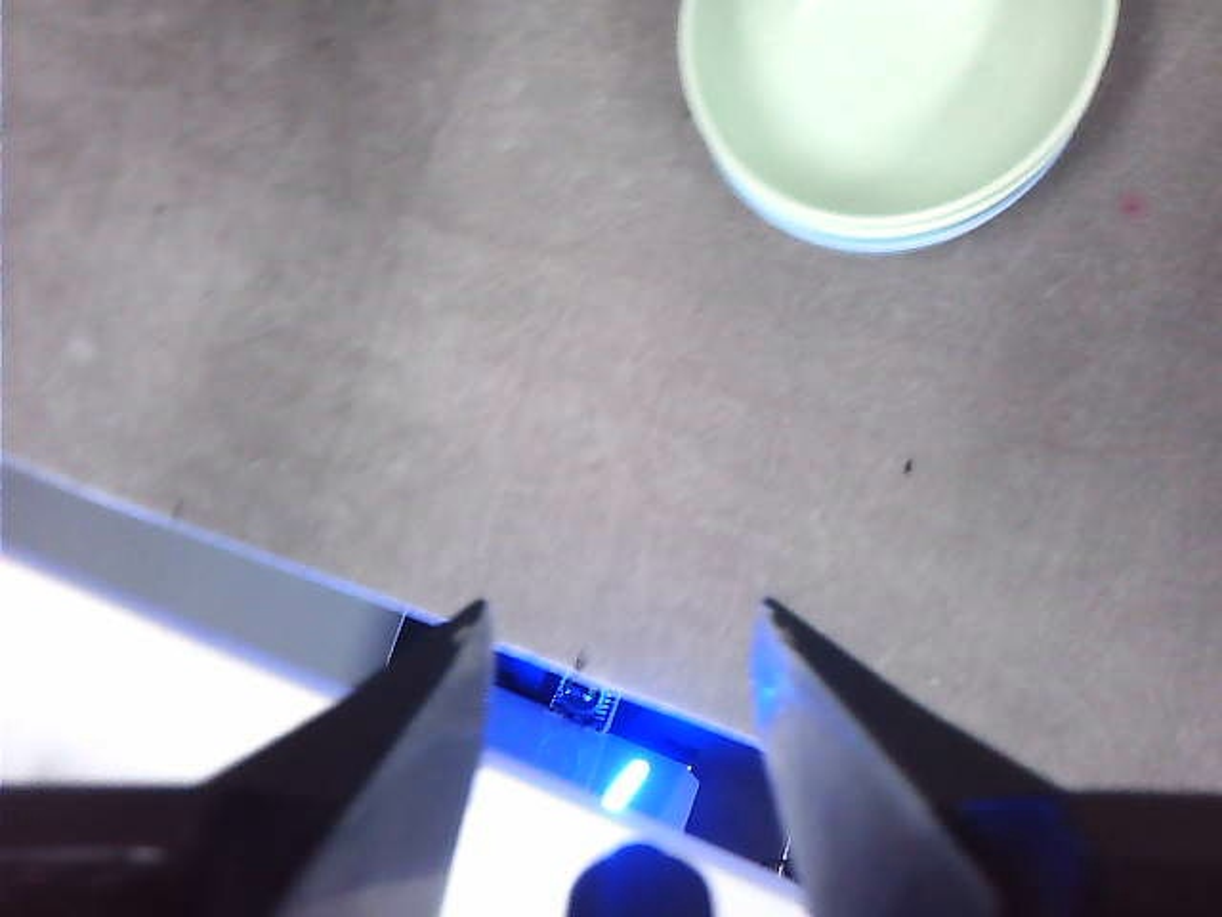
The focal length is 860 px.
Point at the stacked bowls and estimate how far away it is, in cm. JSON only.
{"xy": [896, 113], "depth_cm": 35.5}
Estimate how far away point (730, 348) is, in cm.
37.1
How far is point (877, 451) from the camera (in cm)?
35.3
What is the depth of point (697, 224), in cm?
38.0
